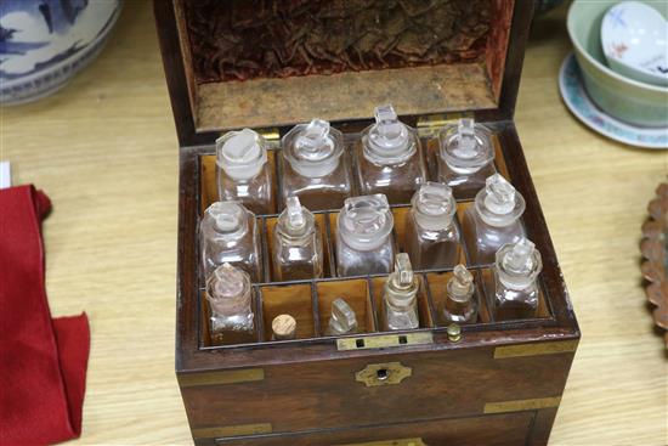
Seen from the camera, the brass inlay strip seen at (x=385, y=340) lies at a depth of 84.9 cm.
Seen from the camera, the small glass bottle seen at (x=390, y=158) lies at a depth of 92.7 cm.
The length of the brass inlay strip seen at (x=385, y=340) is about 5.8 cm.
The small glass bottle seen at (x=390, y=158) has a width of 4.4 cm.
Straight-line distance, the brass inlay strip seen at (x=385, y=340) to the small glass bottle seen at (x=390, y=158): 13.8 cm.
